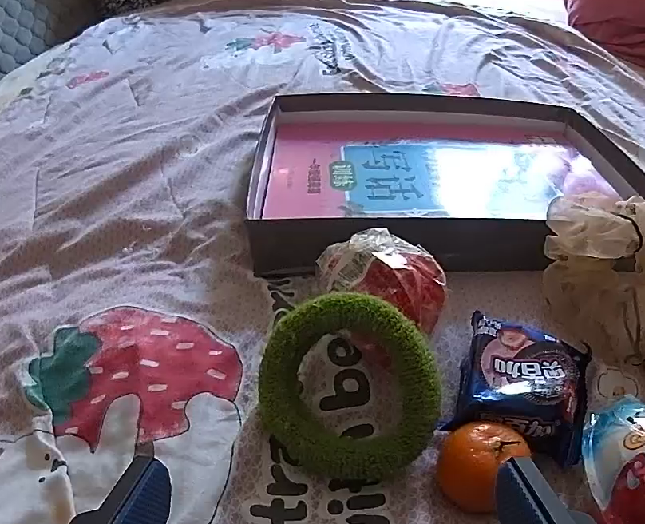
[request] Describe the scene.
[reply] Several small items lie on a pale printed bedsheet, including a fuzzy ring, a round fruit, wrapped packages and a gathered pouch. Behind them is a shallow open box with a pink and blue printed item inside. The tips of a gripper show at the bottom edge.
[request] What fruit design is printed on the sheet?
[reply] The sheet has a large red strawberry design with pale marks and green leaves.
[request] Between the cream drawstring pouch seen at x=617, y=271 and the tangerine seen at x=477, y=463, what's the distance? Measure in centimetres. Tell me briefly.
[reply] Looks like 13.1 cm.
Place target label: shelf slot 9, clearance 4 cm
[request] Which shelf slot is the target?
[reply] The target is shelf slot 9.
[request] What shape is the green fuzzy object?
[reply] It is a ring with an open center.
